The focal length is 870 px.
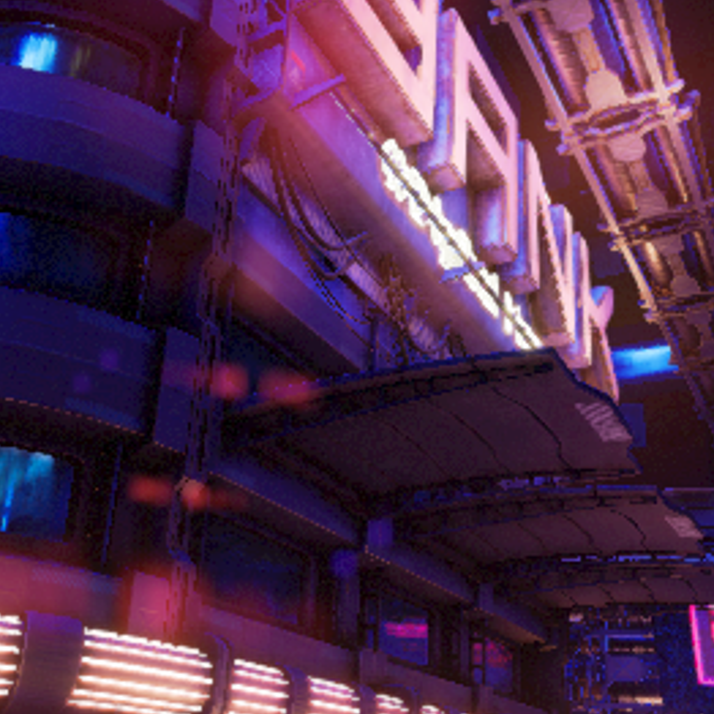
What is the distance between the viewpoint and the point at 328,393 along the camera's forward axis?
1072 centimetres

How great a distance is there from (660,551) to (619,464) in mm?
5163

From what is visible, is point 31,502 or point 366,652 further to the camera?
point 366,652

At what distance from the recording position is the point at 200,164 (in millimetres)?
11442

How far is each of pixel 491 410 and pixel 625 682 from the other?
20000 millimetres

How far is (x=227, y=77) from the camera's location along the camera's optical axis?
12.5 metres

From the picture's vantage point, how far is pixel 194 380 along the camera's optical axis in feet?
34.3

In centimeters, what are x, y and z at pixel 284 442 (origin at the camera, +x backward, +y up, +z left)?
(-1201, -122, 106)

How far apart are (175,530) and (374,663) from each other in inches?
210

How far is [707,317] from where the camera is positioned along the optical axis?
31999 millimetres

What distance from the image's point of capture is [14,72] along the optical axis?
10.5 m

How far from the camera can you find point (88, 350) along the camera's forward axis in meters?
9.60

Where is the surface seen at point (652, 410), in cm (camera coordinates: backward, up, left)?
(-6616, -417, -2020)

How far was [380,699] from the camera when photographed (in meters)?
12.3

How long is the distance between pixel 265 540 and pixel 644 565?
8.58 m

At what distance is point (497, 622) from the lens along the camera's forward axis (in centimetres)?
1972

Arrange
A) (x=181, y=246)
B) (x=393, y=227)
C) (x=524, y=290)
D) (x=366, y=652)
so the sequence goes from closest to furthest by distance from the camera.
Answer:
1. (x=181, y=246)
2. (x=366, y=652)
3. (x=393, y=227)
4. (x=524, y=290)

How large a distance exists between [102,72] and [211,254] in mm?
3090

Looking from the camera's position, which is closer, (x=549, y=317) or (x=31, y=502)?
(x=31, y=502)

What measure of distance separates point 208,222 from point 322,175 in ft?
8.89

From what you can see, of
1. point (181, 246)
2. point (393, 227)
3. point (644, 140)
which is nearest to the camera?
point (181, 246)

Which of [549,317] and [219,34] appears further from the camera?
[549,317]

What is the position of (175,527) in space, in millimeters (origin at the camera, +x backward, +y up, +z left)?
(-9818, -2000, 2144)
